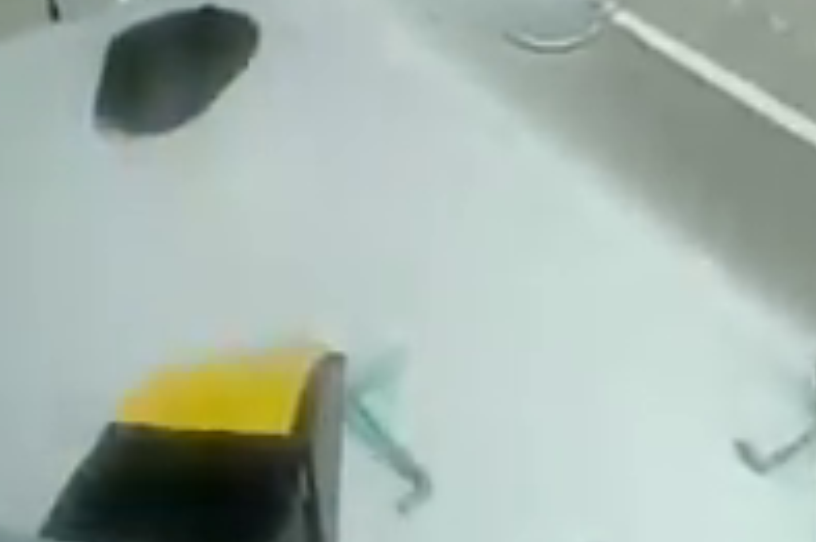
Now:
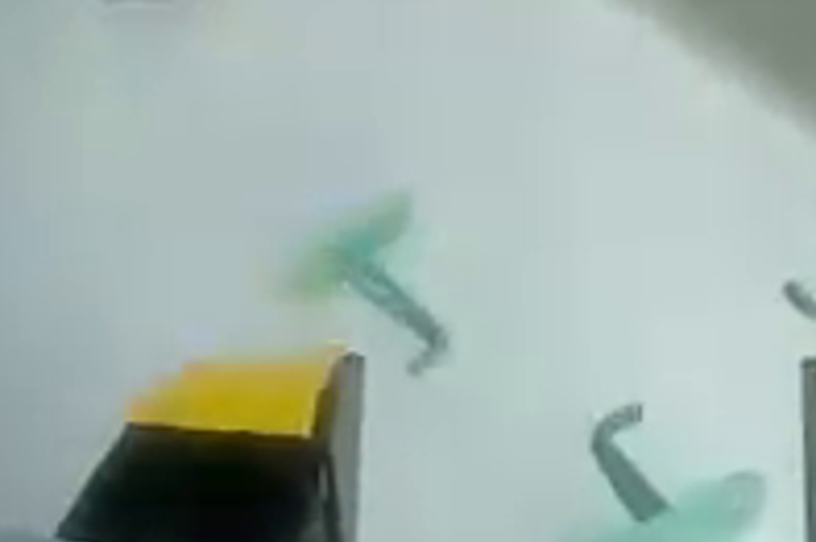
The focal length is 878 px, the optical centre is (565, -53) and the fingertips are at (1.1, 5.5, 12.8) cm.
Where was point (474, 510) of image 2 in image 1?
out of view
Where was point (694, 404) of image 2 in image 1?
out of view
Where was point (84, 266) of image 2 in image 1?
[92, 394]
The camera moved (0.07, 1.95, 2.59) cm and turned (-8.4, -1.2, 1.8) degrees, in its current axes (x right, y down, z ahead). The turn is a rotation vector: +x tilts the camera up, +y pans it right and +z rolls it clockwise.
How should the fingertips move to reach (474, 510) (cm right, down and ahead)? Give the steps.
Match in image 1: out of view, so can't triangulate
Depth by eye: about 17.1 cm
Right of the camera: about -2.1 cm
Down from the camera: about 13.0 cm
From the fingertips = (right, down, depth) - fingertips = (-2.1, 13.0, 17.1) - (1.1, 5.5, 12.8) = (-3.2, 7.5, 4.3) cm
If I closed now, would that point be between the fingertips? no
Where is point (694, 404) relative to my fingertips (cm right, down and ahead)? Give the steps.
Match in image 1: out of view, so can't triangulate
Depth by eye: about 19.4 cm
Right of the camera: about 3.2 cm
Down from the camera: about 11.3 cm
From the fingertips = (right, down, depth) - fingertips = (3.2, 11.3, 19.4) - (1.1, 5.5, 12.8) = (2.1, 5.8, 6.6) cm
If I closed now, would that point be between the fingertips? no
